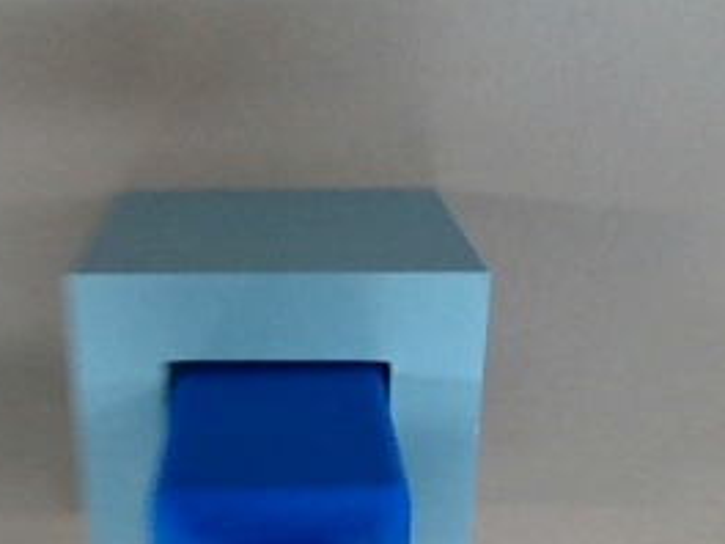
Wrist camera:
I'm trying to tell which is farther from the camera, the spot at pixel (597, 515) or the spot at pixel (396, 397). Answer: The spot at pixel (597, 515).
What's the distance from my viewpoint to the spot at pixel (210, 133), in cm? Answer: 29.7 centimeters.
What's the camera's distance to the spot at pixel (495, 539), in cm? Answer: 34.2 centimeters.
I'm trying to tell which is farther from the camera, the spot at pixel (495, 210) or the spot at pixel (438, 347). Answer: The spot at pixel (495, 210).
